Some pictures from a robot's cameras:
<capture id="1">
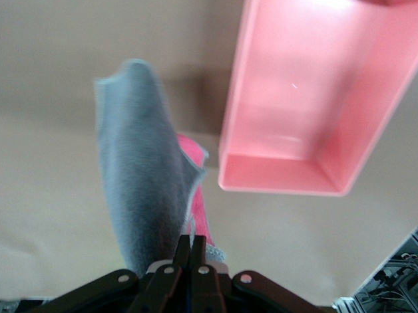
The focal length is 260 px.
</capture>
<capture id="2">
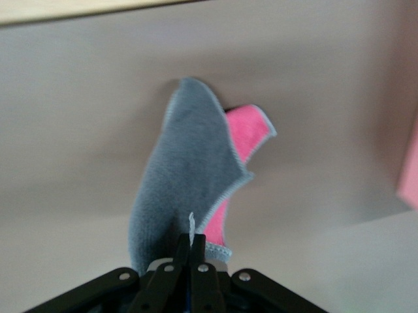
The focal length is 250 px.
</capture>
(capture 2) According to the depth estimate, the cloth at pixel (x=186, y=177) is 7.3 inches from the camera.
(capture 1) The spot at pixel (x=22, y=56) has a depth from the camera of 15.8 inches.
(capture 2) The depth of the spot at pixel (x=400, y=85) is 11.8 inches.
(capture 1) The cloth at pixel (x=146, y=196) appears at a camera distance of 6.4 inches.
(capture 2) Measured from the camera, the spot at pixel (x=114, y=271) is 4.4 inches away.
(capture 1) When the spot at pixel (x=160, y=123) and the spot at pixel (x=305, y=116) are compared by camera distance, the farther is the spot at pixel (x=305, y=116).
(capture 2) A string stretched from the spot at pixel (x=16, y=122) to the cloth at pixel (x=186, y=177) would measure 7.2 inches.
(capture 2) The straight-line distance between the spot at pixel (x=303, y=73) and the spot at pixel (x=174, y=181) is 7.5 inches.
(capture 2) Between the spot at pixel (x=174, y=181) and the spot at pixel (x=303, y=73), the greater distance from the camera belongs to the spot at pixel (x=303, y=73).
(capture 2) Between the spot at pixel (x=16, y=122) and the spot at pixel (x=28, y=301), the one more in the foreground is the spot at pixel (x=16, y=122).
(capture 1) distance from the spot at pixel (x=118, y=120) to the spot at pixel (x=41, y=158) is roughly 16.0 inches
